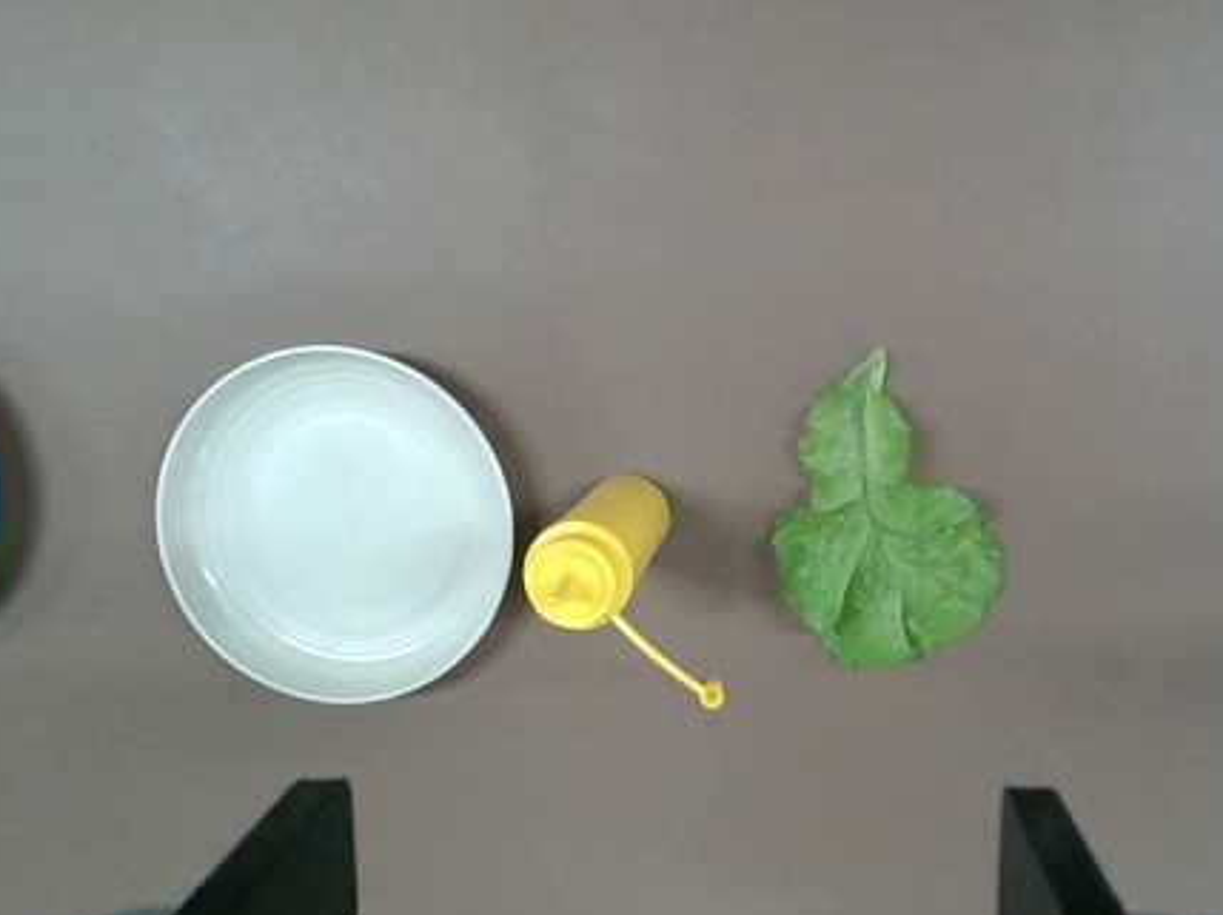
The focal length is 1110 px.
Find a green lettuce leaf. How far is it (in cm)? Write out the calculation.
Pixel: (888, 562)
Endpoints: (807, 428), (938, 645)
Size in the image = √((938 - 807)² + (645 - 428)²) = 253 px
Physical size ≈ 13.7 cm
Distance = focal length · physical size / size in the image = 1110 · 13.7 / 253 = 60.1 cm
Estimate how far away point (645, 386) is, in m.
0.61
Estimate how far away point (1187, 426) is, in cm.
59.3
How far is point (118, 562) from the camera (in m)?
0.63
